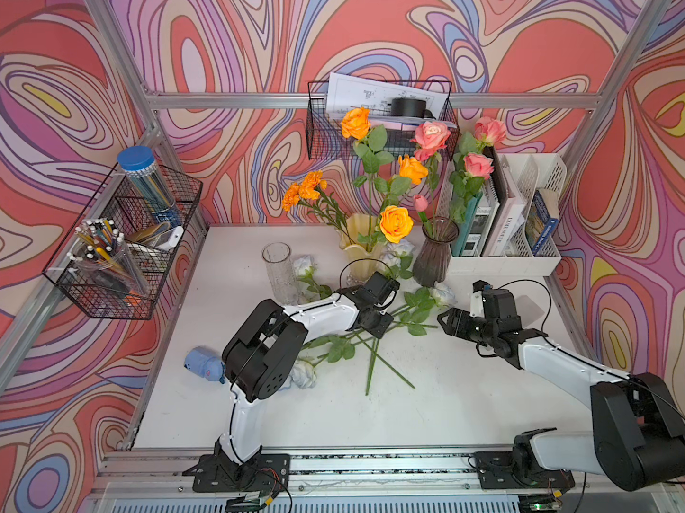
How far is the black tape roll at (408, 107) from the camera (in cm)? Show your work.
Edges: (390, 107), (427, 107)
Actual span ≈ 8.9 cm
Span in pixels = 427 - 390 = 37 px
Focal length ≈ 350 px
Distance from the camera = focal length * actual span / span in pixels = 350 * 8.9 / 37 = 84.2 cm
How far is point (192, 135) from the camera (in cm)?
100.1
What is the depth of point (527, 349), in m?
0.623
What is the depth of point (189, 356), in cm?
87.0
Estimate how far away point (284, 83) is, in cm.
90.5
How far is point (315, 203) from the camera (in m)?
0.871
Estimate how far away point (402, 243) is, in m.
1.108
